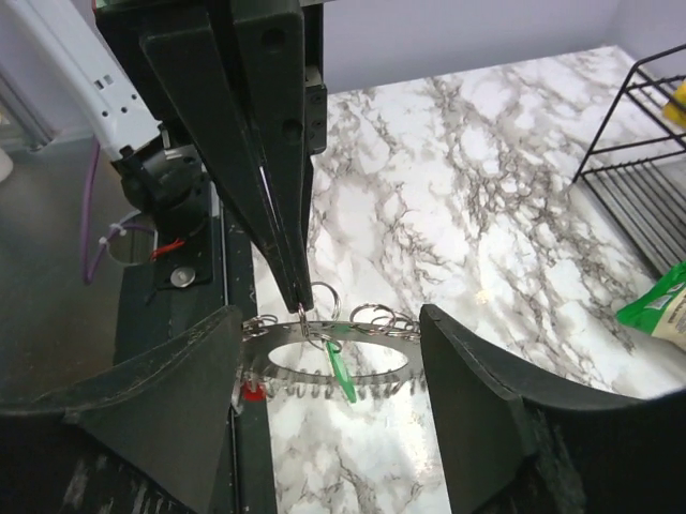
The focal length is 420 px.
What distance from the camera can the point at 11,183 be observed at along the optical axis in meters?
0.65

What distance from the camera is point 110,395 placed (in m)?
0.07

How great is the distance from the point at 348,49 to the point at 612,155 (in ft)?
1.48

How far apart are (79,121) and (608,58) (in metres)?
0.94

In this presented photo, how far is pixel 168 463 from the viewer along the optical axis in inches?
3.44

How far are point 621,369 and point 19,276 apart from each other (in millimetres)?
715

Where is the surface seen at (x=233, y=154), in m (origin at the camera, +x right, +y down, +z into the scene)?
(-0.041, -0.038, 0.154)

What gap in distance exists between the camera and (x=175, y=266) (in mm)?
526

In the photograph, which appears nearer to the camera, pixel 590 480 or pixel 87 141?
pixel 590 480

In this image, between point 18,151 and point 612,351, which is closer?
point 612,351

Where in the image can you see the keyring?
[370, 332]

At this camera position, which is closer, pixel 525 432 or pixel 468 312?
pixel 525 432

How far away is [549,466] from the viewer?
5.7 centimetres

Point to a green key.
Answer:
[340,372]

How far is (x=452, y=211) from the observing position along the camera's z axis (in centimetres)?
55.9

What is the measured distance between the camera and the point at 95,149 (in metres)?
0.66

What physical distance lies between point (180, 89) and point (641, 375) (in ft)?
1.58

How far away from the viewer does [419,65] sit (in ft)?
2.53

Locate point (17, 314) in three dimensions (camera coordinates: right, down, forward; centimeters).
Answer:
(-39.8, 6.7, 50.4)
